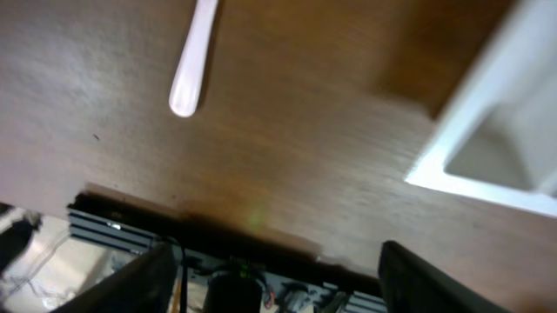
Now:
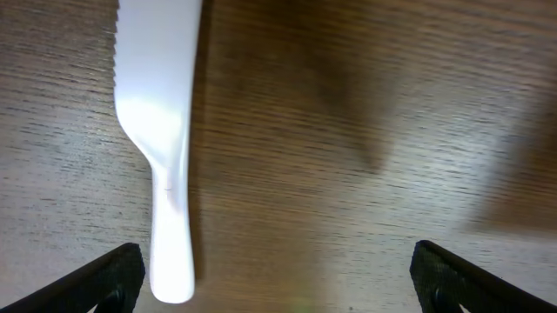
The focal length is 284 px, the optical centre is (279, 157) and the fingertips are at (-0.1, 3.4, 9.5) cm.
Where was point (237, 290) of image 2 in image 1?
[222, 120]
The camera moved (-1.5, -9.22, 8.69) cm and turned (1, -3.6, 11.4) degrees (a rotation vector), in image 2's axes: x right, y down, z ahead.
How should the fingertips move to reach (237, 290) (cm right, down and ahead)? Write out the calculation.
Match in image 1: (222, 120)
Lens distortion: small
Without the rotation = (222, 120) rotated by (-1, 3.6, -11.4) degrees = (235, 135)
Shift in y = 135 − 290 = -155 px
Pixels from centre = 135 − 157 = -22 px
Depth = (focal length × move down − pixels from centre × move ahead) / shift = (284 × (-9.22) − (-22) × 8.69) / (-155) = (-2618.48 − (-191.18)) / (-155) = -2427.3 / (-155) = 15.7 cm
Right of the camera ≈ -2.4 cm
Down from the camera ≈ 7.5 cm
From the fingertips = (right, down, depth) − fingertips = (-2.4, 7.5, 15.7) − (-0.1, 3.4, 9.5) = (-2.3, 4.1, 6.2) cm
Would the fingertips close on that exact spot? no
